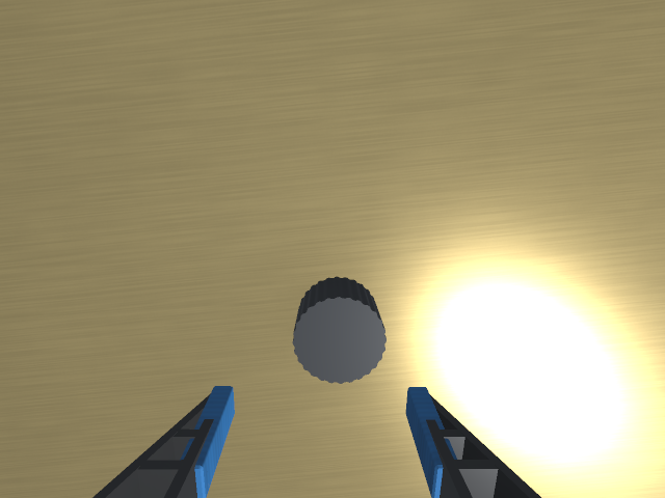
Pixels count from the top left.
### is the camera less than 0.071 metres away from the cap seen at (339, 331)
No

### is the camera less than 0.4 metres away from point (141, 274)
Yes

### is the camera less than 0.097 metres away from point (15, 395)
No

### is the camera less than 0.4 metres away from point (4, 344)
Yes

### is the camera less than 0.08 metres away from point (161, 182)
No

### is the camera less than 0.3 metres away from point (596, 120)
Yes

